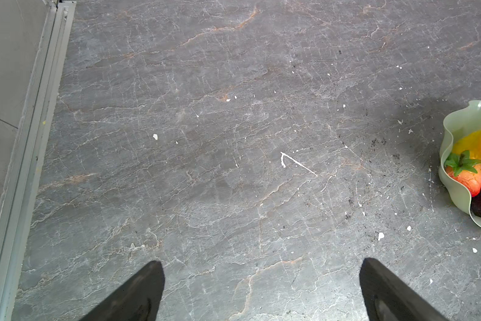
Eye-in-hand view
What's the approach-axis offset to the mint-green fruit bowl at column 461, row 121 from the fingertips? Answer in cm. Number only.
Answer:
27.7
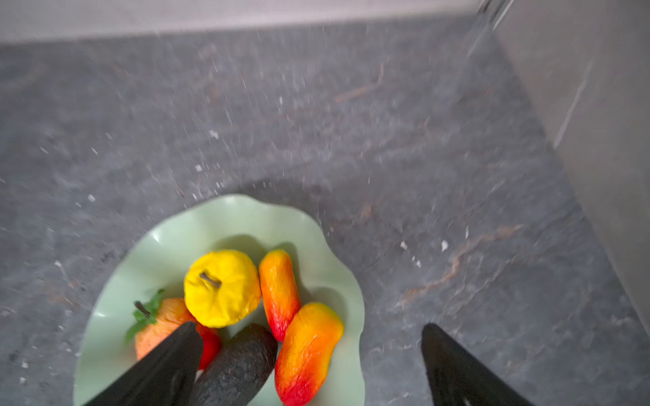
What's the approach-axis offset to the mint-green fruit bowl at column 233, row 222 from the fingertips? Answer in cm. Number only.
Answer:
13.5
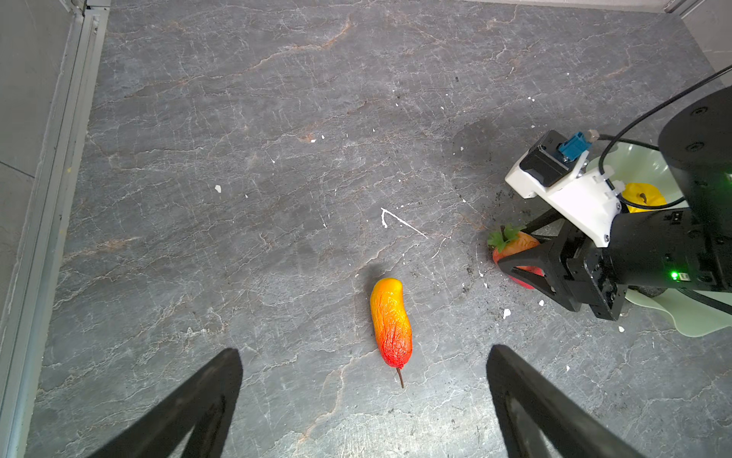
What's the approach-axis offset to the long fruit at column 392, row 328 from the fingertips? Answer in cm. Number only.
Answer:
12.0
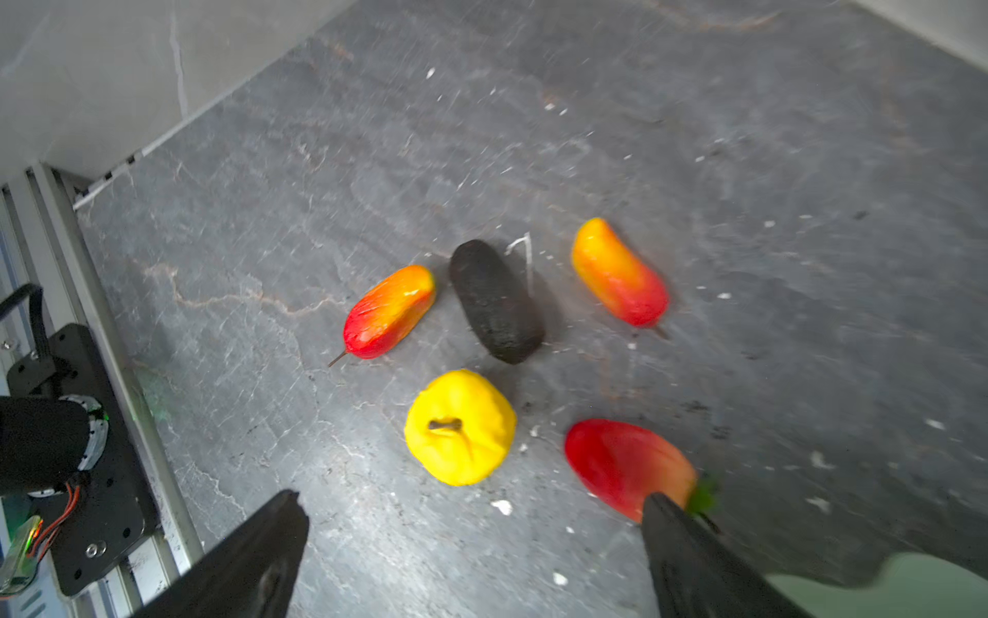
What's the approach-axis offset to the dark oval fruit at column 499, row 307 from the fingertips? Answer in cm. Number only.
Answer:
14.2
